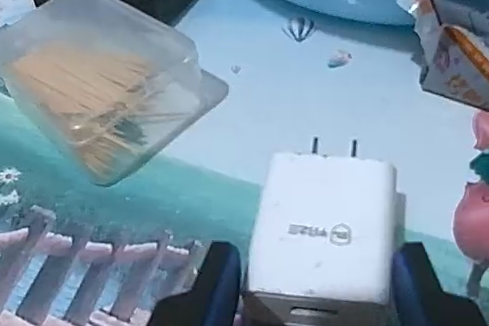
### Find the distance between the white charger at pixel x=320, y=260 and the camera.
12.0 cm.

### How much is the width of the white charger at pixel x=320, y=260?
3.7 cm.

